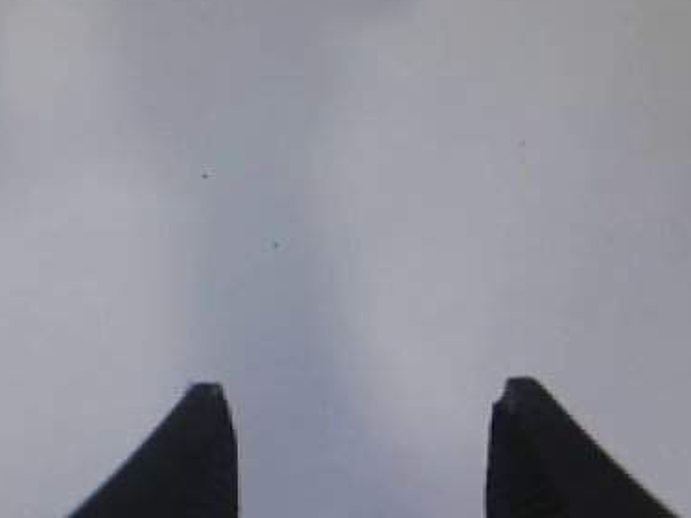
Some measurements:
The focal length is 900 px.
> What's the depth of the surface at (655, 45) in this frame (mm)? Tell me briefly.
About 299 mm from the camera.
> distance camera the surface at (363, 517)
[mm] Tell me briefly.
I'd say 324 mm.
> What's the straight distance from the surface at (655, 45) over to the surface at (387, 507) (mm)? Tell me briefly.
The distance is about 184 mm.
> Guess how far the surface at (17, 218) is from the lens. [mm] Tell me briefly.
It's roughly 304 mm from the lens.
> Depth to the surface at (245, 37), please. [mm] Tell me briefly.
Roughly 296 mm.
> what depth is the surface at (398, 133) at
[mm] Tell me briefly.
About 302 mm from the camera.
